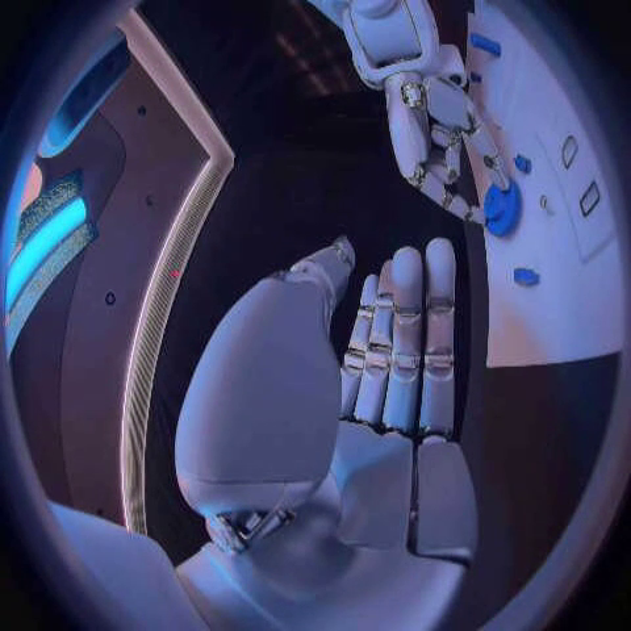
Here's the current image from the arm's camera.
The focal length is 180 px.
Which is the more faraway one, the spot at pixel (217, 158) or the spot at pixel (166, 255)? the spot at pixel (217, 158)
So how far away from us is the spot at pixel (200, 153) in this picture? about 4 ft
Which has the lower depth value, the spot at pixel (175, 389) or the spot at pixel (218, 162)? the spot at pixel (175, 389)
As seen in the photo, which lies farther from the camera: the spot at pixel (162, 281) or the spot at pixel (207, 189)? the spot at pixel (207, 189)
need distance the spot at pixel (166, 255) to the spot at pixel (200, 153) about 3 ft
